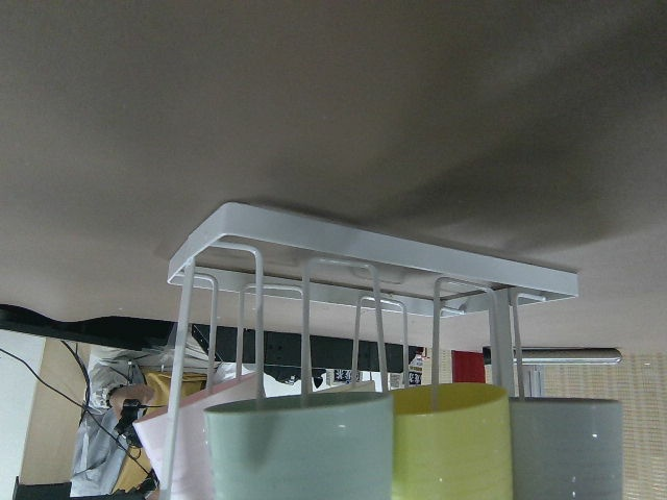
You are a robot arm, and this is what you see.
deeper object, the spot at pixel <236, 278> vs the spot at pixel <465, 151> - The spot at pixel <236, 278>
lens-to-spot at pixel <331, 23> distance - 4.0 inches
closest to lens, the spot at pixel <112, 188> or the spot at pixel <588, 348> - The spot at pixel <112, 188>
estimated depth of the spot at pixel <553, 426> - 9.2 inches
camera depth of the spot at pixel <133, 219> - 9.1 inches
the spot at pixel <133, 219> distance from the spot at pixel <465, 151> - 6.3 inches
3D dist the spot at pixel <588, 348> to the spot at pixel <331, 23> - 31.0 inches
